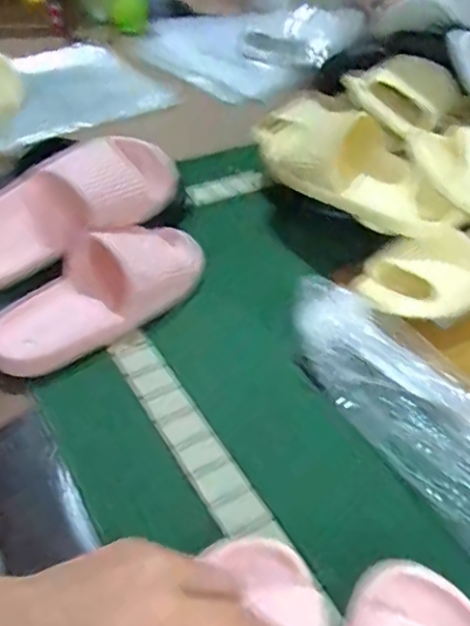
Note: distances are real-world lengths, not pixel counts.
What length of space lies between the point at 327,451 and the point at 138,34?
1287mm

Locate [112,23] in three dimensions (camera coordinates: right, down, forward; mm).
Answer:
(-295, -696, 1380)

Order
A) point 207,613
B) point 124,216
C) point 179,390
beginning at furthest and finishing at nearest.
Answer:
1. point 124,216
2. point 179,390
3. point 207,613

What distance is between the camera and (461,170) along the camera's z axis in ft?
1.961

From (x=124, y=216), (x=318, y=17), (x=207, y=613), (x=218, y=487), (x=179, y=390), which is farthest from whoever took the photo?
(x=318, y=17)

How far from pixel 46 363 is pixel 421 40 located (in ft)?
2.117

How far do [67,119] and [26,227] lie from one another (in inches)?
21.51

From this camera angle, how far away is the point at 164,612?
250 millimetres

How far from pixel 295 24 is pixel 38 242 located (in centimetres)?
92.9

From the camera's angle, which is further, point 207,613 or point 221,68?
point 221,68

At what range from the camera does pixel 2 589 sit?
27.3 cm

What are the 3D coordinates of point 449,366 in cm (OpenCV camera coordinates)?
(20.9, 5.2, 56.1)

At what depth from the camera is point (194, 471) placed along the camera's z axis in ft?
1.580

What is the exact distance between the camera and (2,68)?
0.918 meters

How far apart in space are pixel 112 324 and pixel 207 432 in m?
0.155

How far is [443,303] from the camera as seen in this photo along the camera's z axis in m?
0.615

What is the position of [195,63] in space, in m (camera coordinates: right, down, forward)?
(-0.094, -0.591, 1.358)

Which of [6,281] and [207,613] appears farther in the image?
[6,281]

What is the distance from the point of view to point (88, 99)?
1109 millimetres

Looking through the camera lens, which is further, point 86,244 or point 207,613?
point 86,244

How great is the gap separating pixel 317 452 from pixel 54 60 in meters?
1.042

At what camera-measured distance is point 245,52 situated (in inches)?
52.93

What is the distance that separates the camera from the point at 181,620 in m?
0.255
